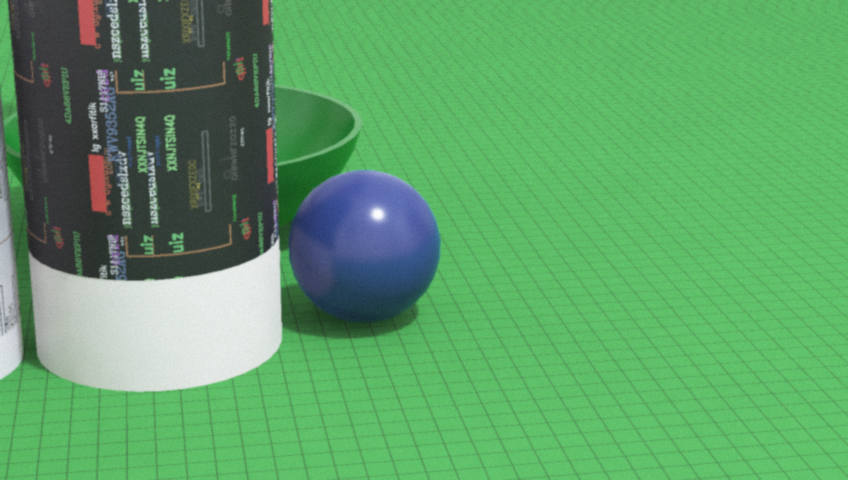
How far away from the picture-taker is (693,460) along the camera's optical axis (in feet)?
1.614

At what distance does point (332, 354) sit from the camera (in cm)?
56.8

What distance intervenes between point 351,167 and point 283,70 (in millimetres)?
211

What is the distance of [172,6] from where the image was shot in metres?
0.497

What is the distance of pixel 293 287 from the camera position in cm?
63.0

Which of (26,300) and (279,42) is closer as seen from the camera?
(26,300)

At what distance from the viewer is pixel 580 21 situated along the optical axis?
1.122 metres

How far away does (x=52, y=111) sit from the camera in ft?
1.683

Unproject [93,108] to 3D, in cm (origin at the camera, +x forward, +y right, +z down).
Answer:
(50.6, -10.5, -4.2)

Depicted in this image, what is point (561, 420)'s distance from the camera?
51.8 centimetres

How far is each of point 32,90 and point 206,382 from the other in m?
0.114

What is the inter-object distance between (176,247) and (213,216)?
0.016 m

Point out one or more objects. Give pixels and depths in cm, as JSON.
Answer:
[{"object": "ball", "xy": [364, 246], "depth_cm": 56.3}]

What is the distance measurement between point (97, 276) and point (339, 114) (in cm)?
21.4

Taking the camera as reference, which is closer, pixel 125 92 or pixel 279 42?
pixel 125 92

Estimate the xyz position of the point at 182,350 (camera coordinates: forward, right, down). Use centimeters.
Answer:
(53.6, -8.1, 3.7)

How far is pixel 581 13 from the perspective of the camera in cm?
114.9

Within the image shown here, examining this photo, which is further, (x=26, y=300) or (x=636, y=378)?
(x=26, y=300)
